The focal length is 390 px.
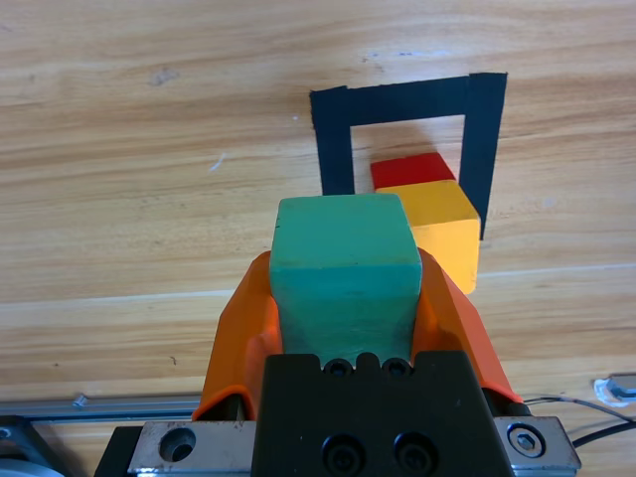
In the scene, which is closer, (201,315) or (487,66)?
(487,66)

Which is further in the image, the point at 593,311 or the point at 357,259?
the point at 593,311

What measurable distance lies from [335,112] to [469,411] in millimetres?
180

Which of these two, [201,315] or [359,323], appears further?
[201,315]

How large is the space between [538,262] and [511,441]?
0.743ft

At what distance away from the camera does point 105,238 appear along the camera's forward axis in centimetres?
26.1

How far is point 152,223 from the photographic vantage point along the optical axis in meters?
0.254

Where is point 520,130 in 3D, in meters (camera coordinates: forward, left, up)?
(0.215, -0.113, 0.062)

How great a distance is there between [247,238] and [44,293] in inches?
6.54

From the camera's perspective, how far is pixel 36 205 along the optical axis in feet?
0.817

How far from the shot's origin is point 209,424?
7.5cm

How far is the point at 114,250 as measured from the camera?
26.7 cm

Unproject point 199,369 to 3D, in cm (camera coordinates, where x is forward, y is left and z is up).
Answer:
(32.9, 9.9, -10.8)

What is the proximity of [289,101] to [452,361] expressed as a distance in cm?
17.4

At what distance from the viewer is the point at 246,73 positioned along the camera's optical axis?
0.203 m

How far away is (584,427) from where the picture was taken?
360 mm

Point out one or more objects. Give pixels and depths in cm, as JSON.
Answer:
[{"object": "red cube", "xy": [410, 168], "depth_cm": 21.1}, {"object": "green cube", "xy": [343, 259], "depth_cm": 10.6}, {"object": "yellow cube", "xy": [437, 221], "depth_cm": 15.8}]

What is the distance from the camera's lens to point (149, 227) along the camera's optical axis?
0.838ft
